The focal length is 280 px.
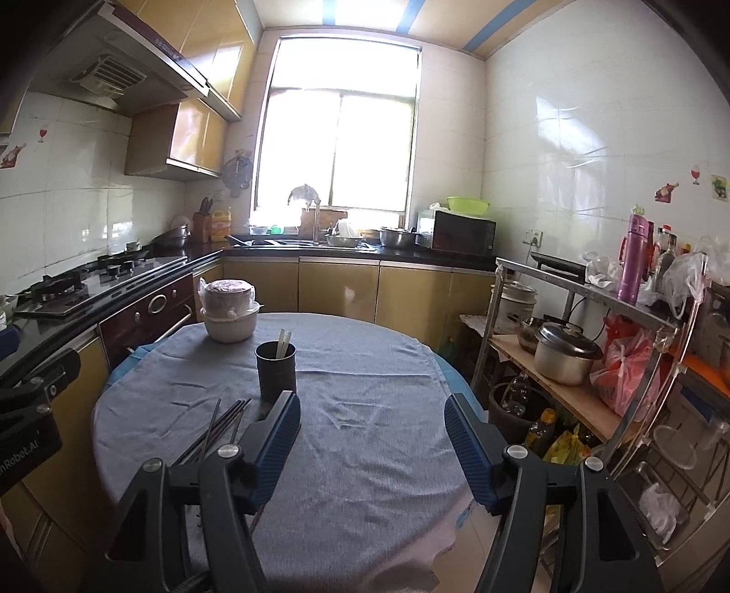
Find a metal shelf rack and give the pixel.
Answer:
(617, 305)

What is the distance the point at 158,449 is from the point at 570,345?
982 mm

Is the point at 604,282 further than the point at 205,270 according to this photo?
No

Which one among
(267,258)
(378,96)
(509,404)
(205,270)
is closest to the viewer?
(509,404)

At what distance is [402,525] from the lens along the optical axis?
29.6 cm

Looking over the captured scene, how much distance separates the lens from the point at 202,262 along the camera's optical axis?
107.9cm

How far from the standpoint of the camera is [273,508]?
0.983 feet

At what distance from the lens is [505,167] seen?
156.7 cm

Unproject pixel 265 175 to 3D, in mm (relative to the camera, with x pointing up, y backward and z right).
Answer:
(1063, -1745, -758)

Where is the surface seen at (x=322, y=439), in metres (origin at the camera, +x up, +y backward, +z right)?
(-0.200, -0.443, -0.080)

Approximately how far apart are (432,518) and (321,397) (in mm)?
326

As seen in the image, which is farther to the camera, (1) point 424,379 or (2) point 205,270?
(2) point 205,270

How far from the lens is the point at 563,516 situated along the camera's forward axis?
0.186 ft

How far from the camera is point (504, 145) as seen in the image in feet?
5.047

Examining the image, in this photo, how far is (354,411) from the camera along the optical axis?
20.60 inches

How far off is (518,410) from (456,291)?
32.20 inches

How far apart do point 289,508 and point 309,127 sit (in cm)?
217.7

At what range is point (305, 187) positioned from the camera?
1586 mm

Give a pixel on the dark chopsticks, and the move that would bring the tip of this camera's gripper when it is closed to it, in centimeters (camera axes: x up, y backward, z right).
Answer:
(219,429), offset (-15.4, -29.0, -26.6)

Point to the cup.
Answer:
[276,370]
